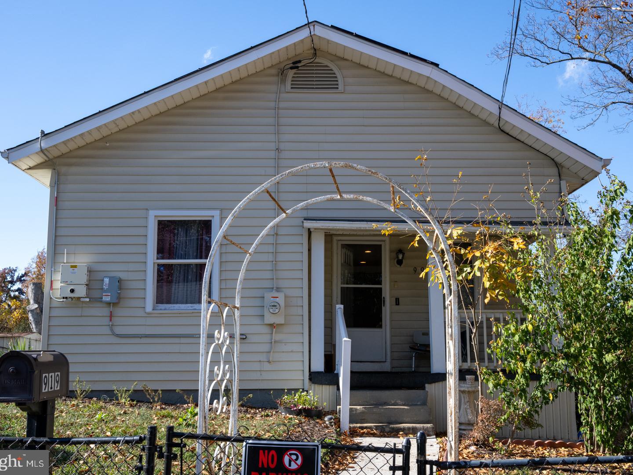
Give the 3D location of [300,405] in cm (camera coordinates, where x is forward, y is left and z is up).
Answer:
(802, 22, -224)

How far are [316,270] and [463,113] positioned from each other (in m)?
3.39

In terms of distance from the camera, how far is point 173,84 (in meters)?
8.83

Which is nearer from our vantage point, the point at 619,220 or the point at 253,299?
the point at 619,220

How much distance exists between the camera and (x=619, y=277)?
253 inches

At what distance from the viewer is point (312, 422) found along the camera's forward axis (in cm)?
767

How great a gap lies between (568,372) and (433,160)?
3881 mm

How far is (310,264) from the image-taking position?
9.54 m

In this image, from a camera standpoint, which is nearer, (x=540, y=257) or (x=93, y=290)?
(x=540, y=257)

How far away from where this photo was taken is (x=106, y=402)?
8598mm

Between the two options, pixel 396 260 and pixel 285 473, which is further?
pixel 396 260

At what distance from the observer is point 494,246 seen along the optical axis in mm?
6833

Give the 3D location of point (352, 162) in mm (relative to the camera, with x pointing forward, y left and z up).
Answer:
(9101, -543, 1142)

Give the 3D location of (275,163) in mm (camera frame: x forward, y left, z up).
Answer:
(9185, 626, 1130)

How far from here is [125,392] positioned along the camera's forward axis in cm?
872

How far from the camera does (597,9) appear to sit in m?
12.2

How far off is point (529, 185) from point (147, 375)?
636 centimetres

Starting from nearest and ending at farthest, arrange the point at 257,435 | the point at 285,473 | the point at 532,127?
the point at 285,473 → the point at 257,435 → the point at 532,127

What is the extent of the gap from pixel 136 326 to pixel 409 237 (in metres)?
4.59

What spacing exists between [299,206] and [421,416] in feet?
13.2

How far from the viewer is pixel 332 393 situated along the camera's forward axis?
849cm

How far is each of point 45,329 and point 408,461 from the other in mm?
7389

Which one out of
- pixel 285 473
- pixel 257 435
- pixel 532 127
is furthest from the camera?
pixel 532 127
